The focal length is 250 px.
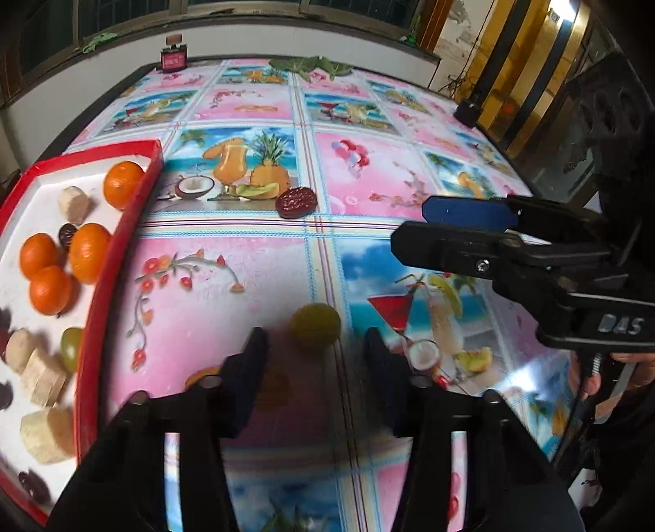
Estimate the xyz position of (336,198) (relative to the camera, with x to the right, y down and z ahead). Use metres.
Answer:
(0.017, -0.056, 0.197)

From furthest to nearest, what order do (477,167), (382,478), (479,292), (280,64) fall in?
(280,64), (477,167), (479,292), (382,478)

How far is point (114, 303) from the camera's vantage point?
4.63 inches

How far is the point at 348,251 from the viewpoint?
0.559ft

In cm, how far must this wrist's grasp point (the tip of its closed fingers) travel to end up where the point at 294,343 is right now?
1.2

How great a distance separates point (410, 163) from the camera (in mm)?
255

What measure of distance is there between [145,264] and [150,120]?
0.224m

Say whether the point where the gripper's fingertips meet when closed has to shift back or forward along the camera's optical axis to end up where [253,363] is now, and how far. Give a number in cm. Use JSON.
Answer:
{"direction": "back", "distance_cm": 3.7}

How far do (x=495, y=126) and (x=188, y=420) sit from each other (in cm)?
161.5

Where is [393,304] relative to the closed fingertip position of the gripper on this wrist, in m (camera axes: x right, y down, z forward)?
(0.050, -0.012, 0.025)

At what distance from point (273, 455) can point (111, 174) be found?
8.04 inches

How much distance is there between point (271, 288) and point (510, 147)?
1.700 m

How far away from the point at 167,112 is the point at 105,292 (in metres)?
0.266

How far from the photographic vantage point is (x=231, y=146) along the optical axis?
0.694 feet

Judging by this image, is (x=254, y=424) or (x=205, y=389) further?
(x=254, y=424)

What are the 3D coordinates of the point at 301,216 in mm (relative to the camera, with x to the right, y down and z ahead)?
(-10, -37, 176)

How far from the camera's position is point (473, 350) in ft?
0.484

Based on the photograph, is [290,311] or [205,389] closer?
[205,389]

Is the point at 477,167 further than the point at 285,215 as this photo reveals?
Yes

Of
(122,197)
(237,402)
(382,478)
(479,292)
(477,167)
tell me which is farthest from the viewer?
(477,167)

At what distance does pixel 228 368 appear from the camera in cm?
8.4

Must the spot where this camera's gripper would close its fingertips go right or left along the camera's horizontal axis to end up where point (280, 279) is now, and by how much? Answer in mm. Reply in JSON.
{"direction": "left", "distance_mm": 20}

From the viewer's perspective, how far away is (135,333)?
0.113 m

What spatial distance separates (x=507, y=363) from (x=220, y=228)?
0.239m

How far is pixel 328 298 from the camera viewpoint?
149mm

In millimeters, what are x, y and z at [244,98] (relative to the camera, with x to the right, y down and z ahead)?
(-97, -234, 279)

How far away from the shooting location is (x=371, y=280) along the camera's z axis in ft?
0.532
